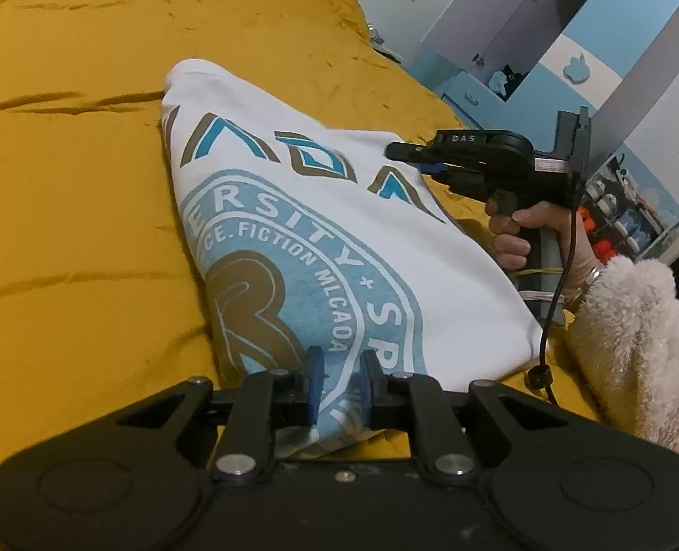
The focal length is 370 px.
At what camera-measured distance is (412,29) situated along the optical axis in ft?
6.528

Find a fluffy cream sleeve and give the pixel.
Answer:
(645, 341)

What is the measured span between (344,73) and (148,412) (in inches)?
26.38

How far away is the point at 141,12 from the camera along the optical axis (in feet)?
1.290

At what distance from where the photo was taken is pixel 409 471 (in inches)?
2.44

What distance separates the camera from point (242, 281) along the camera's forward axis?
156 millimetres

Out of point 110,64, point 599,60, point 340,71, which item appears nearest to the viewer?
point 110,64

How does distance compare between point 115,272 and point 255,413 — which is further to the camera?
point 115,272

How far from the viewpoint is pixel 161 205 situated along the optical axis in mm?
212

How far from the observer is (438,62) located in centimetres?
199.5

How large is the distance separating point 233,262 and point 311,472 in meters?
0.115

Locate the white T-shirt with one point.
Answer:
(316,240)

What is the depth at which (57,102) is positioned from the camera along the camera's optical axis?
217mm

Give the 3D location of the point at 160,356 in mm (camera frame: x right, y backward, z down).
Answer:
(-82, -151, 37)

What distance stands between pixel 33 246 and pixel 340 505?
7.65 inches

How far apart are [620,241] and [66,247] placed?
7.036 feet

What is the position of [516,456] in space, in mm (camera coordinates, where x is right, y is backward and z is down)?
(35, -61, 36)

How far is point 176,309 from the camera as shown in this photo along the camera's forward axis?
0.566ft
